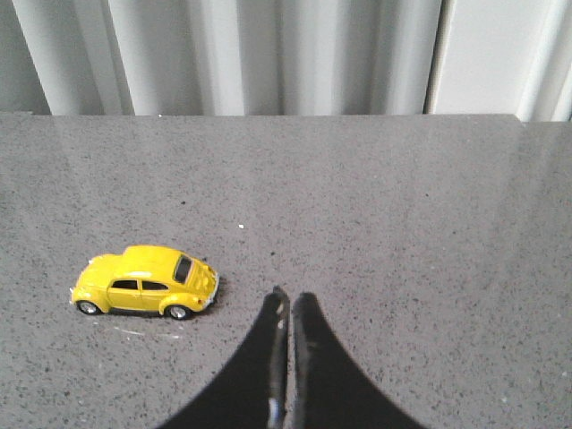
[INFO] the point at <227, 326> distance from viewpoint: 33.2 centimeters
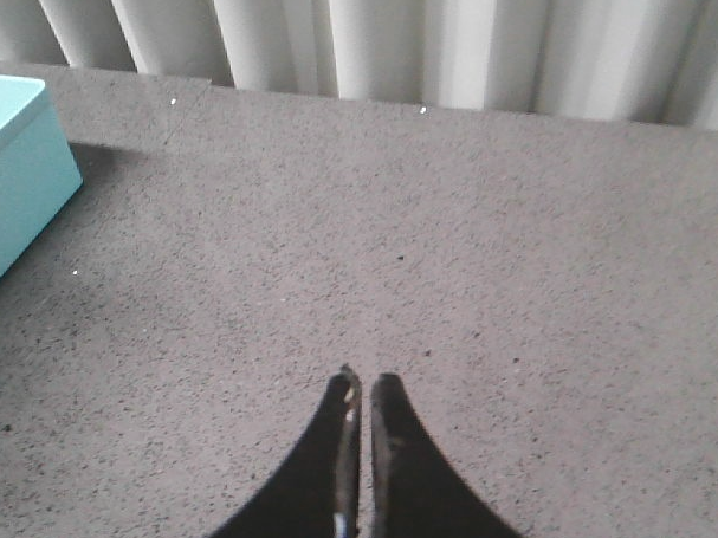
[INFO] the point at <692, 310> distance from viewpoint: 41.8 centimeters
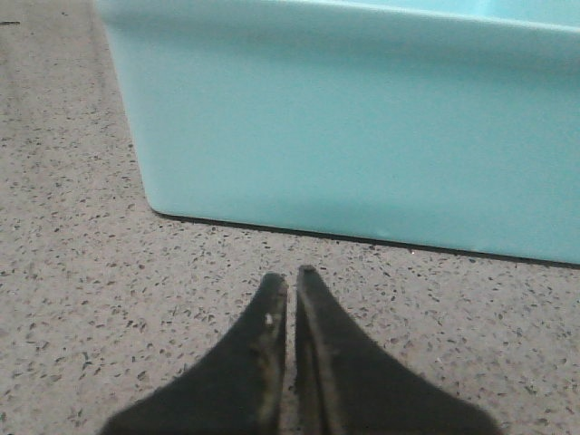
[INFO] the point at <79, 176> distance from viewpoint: 23.2 centimeters
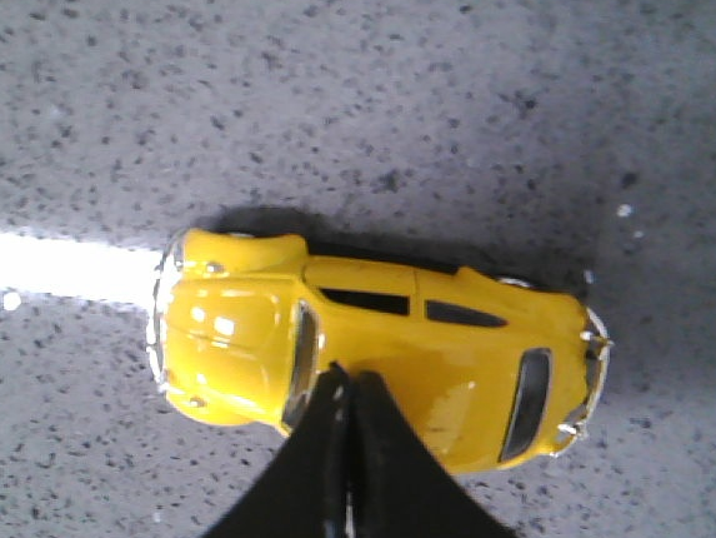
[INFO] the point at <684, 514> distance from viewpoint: 17.6 centimeters
